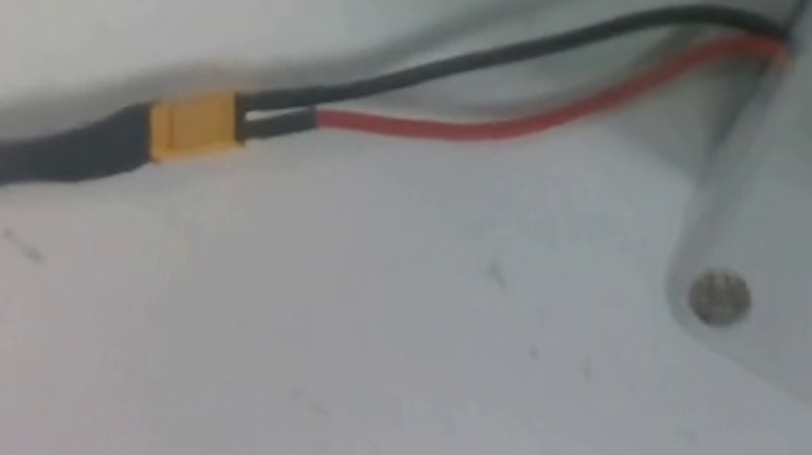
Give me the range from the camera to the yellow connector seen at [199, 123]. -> 0.237 m
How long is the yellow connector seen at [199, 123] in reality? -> 0.015 m
